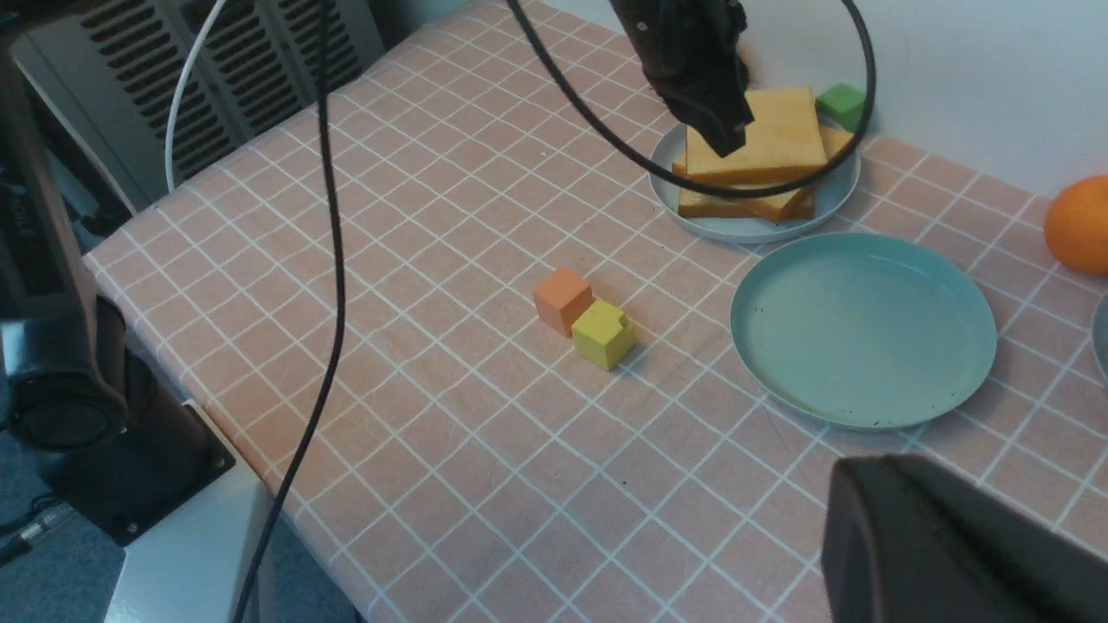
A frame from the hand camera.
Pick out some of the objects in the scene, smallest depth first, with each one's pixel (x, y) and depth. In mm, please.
1. yellow block: [603, 335]; 592 mm
2. green plate: [850, 330]; 606 mm
3. orange block: [561, 299]; 619 mm
4. bread slice: [796, 204]; 676 mm
5. gray plate: [835, 189]; 701 mm
6. bread slice: [784, 144]; 703 mm
7. green block: [844, 104]; 734 mm

